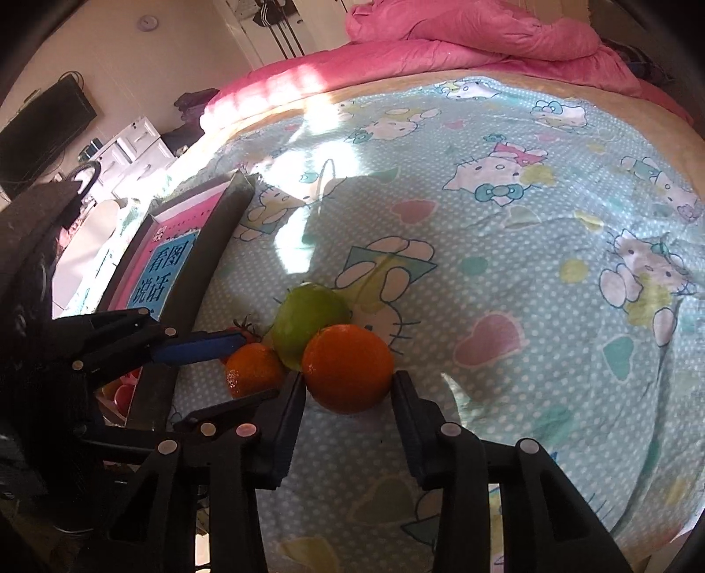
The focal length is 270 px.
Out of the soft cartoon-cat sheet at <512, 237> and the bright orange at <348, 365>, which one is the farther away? soft cartoon-cat sheet
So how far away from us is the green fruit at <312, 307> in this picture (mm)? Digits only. 147
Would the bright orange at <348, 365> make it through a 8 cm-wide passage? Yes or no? Yes.
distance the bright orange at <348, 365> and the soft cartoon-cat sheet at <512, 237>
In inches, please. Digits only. 5.3
